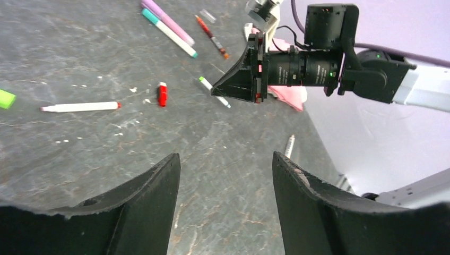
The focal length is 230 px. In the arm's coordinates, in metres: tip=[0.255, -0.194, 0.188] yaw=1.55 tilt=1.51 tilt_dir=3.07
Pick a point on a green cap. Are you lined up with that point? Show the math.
Green cap: pixel (7, 96)
Spot straight below the gripper: (122, 211)
Gap right in the image: about -0.139 m
Gap up in the image: about 0.082 m
Image right, in the arm's axes = (cos(yaw), sin(yaw)) = (cos(1.55), sin(1.55)) = (0.021, 1.000)
Image up, in the arm's axes = (-sin(yaw), cos(yaw)) = (-1.000, 0.021)
Move = gap right * image right + gap up * image up = -0.139 * (0.021, 1.000) + 0.082 * (-1.000, 0.021) = (-0.085, -0.137) m
Target = tip + move = (0.255, -0.194) + (-0.085, -0.137) = (0.170, -0.331) m
Distance to move = sqrt((-0.085)^2 + (-0.137)^2) = 0.161 m
Lined up (within 0.02 m)? 0.161 >= 0.02, so no
